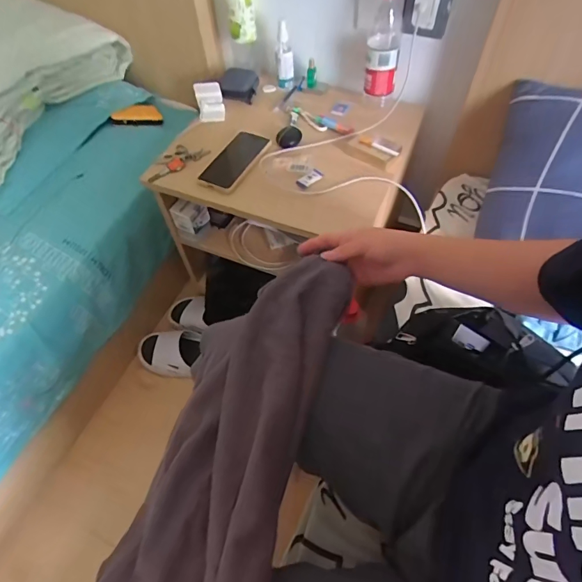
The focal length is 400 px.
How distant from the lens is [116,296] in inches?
36.65

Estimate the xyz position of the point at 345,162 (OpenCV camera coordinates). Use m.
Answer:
(0.105, -0.247, 0.773)

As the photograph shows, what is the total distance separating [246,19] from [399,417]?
0.850 meters

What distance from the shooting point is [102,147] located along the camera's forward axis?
924 mm

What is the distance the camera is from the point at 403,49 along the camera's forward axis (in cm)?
82.1

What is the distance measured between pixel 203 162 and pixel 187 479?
0.591 metres

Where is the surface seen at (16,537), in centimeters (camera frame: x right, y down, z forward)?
(-54.5, 48.9, 79.6)

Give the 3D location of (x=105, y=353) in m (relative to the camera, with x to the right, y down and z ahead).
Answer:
(-0.471, 0.160, 1.016)

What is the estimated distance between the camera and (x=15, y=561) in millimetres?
786

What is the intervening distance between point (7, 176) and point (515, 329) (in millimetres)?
1023

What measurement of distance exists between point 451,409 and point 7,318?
743 mm

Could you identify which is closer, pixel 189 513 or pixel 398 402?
pixel 189 513

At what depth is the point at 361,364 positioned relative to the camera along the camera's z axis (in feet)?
1.523

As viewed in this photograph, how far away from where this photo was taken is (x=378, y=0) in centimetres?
76.0

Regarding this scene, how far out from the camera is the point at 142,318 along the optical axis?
1.066 metres

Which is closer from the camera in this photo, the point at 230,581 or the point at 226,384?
the point at 230,581

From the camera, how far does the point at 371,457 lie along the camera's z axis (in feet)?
1.366

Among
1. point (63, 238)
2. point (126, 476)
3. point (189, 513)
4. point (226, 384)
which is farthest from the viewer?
point (126, 476)

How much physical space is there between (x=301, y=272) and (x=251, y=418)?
19.0 cm

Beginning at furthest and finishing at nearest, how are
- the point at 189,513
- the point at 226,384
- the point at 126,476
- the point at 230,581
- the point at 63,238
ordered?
the point at 126,476 > the point at 63,238 > the point at 226,384 > the point at 189,513 > the point at 230,581

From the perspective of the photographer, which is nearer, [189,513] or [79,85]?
[189,513]

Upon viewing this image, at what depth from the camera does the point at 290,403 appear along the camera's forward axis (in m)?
0.415

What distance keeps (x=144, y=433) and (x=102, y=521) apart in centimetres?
18.9
